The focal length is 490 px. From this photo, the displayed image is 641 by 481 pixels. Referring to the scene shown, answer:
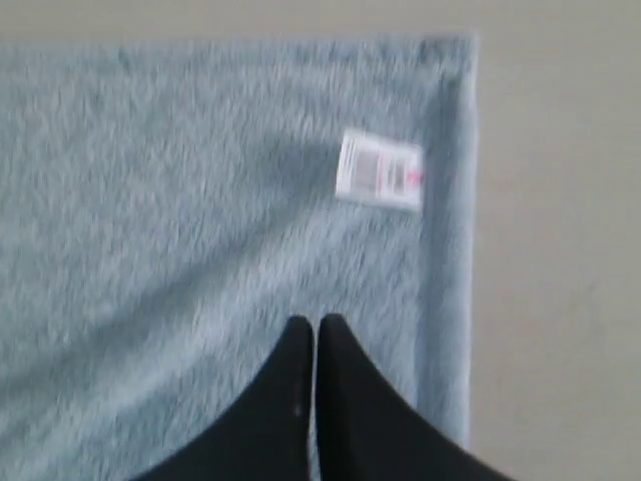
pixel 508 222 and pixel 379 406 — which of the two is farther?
pixel 508 222

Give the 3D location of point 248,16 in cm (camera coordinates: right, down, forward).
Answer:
(-3.6, -10.7, 26.0)

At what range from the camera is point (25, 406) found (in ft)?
0.764

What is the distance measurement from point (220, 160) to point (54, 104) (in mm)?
96

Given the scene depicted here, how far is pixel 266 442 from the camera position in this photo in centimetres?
6.7

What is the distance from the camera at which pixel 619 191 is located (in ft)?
0.730

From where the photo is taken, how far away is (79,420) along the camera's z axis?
0.228 m

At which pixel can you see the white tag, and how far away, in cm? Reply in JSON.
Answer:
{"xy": [379, 170], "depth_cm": 23.1}

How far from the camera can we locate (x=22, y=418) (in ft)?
0.762

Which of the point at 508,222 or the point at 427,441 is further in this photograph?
the point at 508,222

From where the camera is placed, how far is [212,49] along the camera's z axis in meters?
0.258

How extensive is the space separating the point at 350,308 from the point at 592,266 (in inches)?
4.22

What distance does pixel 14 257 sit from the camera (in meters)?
0.245

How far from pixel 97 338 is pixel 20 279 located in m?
0.050

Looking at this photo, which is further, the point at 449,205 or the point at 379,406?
the point at 449,205

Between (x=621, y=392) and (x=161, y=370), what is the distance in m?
0.198

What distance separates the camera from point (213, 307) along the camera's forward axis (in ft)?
0.756

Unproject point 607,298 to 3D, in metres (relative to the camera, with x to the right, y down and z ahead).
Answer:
(0.124, 0.033, 0.214)
